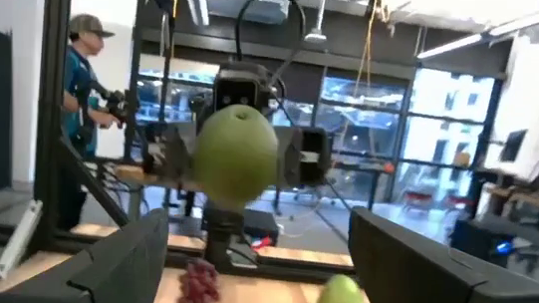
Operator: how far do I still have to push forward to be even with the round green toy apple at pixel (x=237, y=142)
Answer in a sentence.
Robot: The round green toy apple at pixel (x=237, y=142) lies ahead of the gripper tips, along the gripper axis, by 11.6 cm.
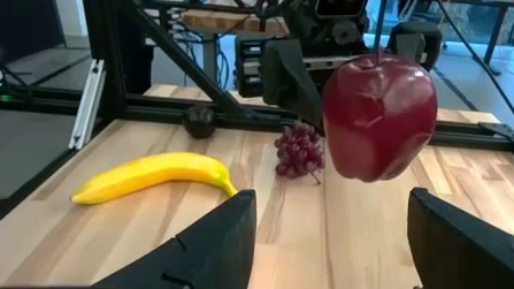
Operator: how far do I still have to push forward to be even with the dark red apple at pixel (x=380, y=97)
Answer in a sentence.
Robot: The dark red apple at pixel (x=380, y=97) lies ahead of the gripper tips, along the gripper axis, by 13.3 cm.
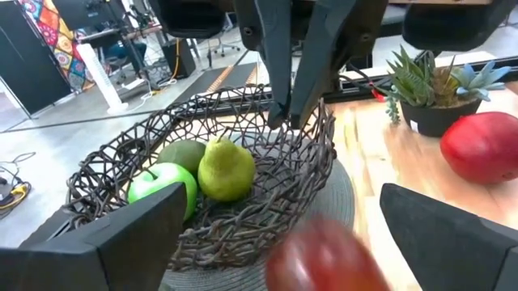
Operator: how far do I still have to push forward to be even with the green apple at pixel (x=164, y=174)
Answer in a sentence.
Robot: The green apple at pixel (x=164, y=174) lies ahead of the gripper tips, along the gripper axis, by 19.4 cm.
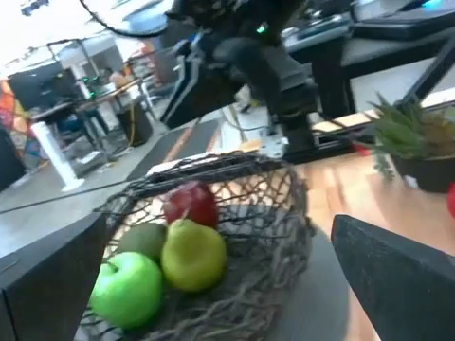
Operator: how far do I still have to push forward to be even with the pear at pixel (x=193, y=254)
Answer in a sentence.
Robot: The pear at pixel (x=193, y=254) lies ahead of the gripper tips, along the gripper axis, by 19.2 cm.
